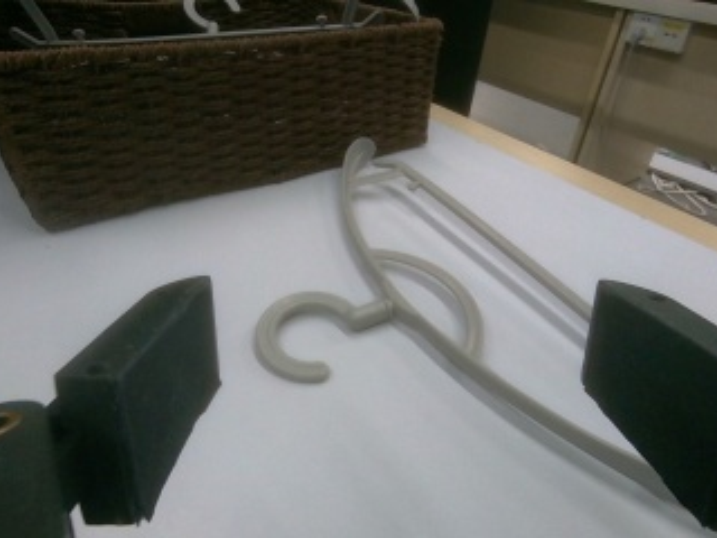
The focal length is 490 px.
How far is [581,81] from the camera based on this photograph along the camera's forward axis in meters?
1.695

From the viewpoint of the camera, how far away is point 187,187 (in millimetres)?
397

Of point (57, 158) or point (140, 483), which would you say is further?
point (57, 158)

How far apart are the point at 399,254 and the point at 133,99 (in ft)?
0.717

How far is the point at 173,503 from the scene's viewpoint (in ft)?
0.664

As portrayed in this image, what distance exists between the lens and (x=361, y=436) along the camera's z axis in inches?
9.22

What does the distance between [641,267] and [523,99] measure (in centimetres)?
173.8

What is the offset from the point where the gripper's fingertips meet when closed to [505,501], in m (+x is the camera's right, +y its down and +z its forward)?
(0.056, 0.095, 0.100)

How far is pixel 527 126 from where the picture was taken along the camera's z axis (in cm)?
194.2

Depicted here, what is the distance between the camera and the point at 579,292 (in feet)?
1.106

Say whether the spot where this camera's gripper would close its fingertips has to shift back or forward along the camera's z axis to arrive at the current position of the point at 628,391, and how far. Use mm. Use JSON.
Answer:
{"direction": "back", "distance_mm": 27}

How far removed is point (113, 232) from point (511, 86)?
1879mm

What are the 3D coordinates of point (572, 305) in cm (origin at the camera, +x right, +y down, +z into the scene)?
(13.9, 2.4, 31.6)

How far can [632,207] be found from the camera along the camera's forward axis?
0.492 metres

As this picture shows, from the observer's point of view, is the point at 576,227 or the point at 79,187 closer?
the point at 79,187

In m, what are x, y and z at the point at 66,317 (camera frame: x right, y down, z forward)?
(-0.174, 0.029, 0.287)

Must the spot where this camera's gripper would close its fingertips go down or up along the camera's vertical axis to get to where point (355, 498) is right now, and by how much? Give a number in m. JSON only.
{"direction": "down", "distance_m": 0.092}

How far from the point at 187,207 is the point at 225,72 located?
0.111 metres

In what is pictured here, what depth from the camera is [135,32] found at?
0.549 metres

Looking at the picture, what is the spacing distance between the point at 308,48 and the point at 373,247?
0.580 feet

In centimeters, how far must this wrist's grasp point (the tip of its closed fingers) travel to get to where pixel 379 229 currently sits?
27.8

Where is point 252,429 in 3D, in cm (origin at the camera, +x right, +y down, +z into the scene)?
(-5.1, 7.7, 23.4)

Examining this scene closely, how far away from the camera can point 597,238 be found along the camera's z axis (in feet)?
1.304

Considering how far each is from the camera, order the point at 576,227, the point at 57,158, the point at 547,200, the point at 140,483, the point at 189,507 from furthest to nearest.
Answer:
1. the point at 547,200
2. the point at 576,227
3. the point at 57,158
4. the point at 189,507
5. the point at 140,483

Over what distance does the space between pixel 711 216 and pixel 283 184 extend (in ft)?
6.929

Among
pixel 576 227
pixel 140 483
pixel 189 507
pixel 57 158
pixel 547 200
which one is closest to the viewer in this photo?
pixel 140 483
